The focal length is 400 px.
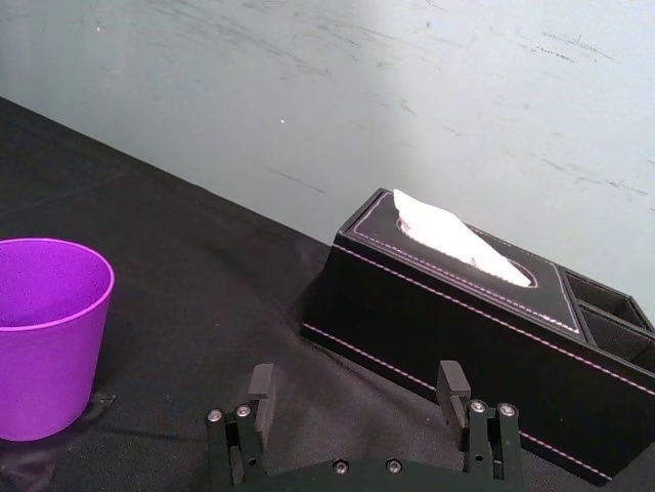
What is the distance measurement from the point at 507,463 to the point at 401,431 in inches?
5.47

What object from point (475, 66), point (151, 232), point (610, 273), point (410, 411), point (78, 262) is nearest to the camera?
point (78, 262)

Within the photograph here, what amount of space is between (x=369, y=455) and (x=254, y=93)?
0.607 meters

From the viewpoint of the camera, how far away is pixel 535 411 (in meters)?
0.270

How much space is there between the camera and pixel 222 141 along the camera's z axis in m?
0.733

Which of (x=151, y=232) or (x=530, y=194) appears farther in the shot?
(x=530, y=194)

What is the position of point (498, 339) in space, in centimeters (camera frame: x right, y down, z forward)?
(10.8, 5.6, 25.9)

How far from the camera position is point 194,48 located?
27.03 inches

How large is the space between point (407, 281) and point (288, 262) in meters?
0.159

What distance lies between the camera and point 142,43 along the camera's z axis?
716 mm

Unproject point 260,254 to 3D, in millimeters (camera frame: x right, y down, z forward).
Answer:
(-69, 2, 392)

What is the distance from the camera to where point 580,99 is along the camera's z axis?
20.92 inches

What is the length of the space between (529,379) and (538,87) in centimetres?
44.2

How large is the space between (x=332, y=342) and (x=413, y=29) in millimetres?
481

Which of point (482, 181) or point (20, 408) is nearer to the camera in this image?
point (20, 408)

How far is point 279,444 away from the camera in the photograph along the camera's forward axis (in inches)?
9.04

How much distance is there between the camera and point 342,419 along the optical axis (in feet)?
0.845

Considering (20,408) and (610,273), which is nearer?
(20,408)

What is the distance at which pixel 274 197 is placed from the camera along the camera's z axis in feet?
2.423

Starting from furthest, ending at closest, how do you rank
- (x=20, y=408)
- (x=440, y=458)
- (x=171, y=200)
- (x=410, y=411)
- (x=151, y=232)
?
(x=171, y=200) > (x=151, y=232) > (x=410, y=411) > (x=440, y=458) > (x=20, y=408)

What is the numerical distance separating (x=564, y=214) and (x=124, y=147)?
0.811m

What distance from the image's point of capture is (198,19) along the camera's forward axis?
26.26 inches

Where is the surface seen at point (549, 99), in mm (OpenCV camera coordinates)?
(296, -207, 544)
